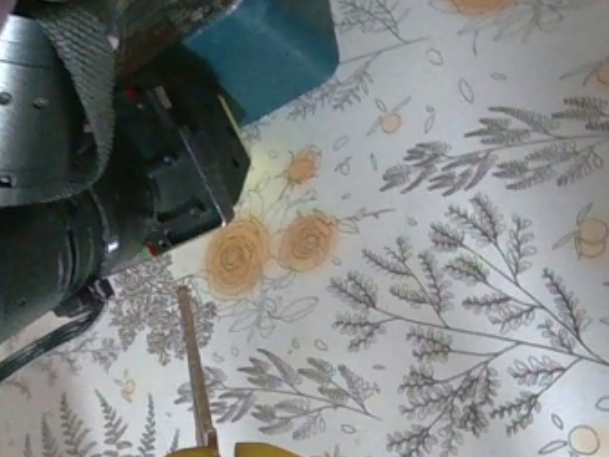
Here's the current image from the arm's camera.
Please tell me the depth of pixel (x=346, y=288) as seen from the camera.
A. 51 centimetres
B. 31 centimetres
B

Is the camera closer to pixel (x=147, y=121) than to pixel (x=261, y=74)?
A. Yes
B. No
A

Tell me how far into the scene pixel (x=400, y=391) sits, measured from the camera.
A. 28 centimetres
B. 15 centimetres
A

Depth to pixel (x=342, y=347), please.
A. 30 centimetres
B. 8 centimetres
C. 12 centimetres
D. 19 centimetres
A

What is the true 3D distance from pixel (x=400, y=391) to pixel (x=147, y=121)?
A. 14 centimetres
B. 21 centimetres
A

